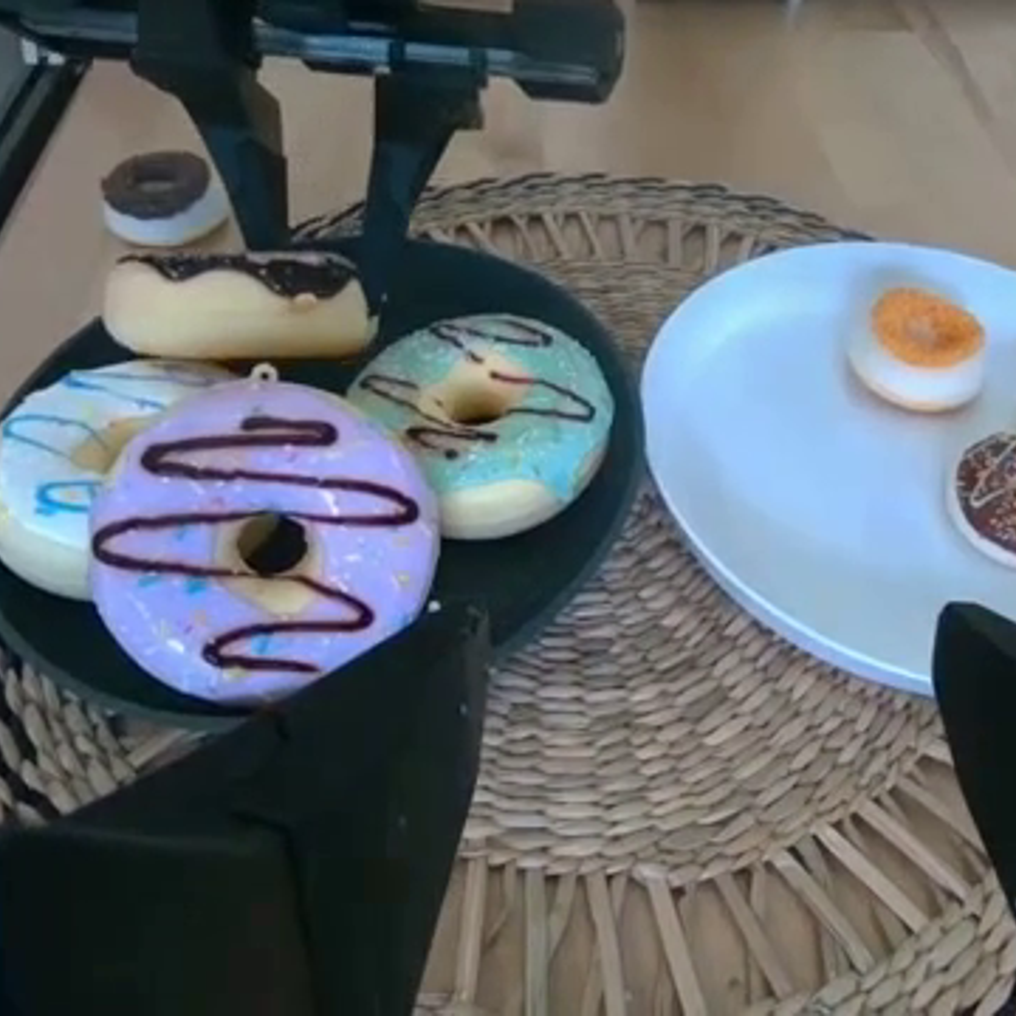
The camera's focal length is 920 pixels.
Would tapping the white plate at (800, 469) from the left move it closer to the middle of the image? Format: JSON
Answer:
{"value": "no"}
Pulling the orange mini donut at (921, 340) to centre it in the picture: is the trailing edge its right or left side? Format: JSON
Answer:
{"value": "right"}
